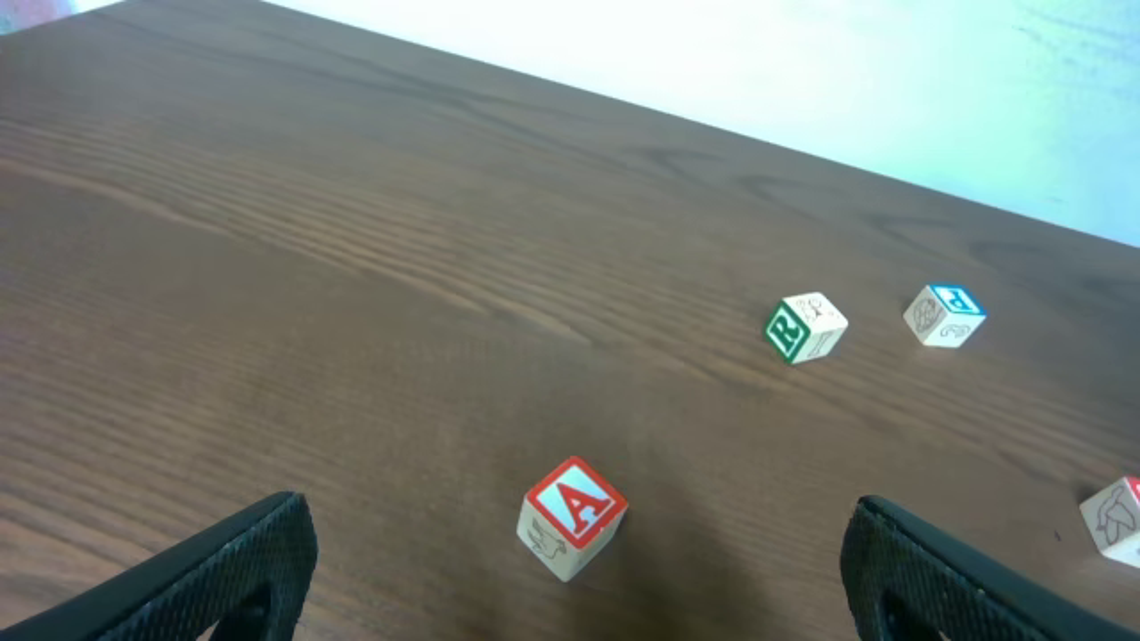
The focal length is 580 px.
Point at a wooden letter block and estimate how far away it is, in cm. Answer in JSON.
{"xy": [944, 314], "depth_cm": 36.4}
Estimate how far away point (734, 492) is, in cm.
27.3
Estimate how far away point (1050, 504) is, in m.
0.303
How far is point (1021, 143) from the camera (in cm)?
54.4
